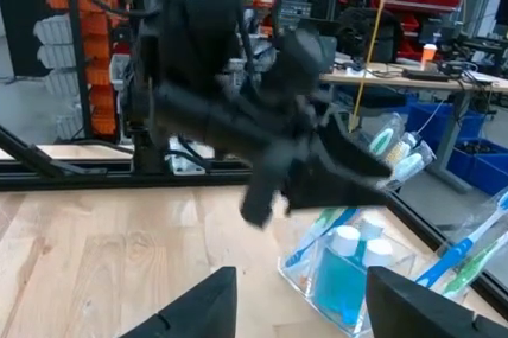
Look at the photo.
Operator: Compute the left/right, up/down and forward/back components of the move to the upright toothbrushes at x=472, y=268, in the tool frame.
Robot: It's 162 mm right, 97 mm down and 185 mm forward.
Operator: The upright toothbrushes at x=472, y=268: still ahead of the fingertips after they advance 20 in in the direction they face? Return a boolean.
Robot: False
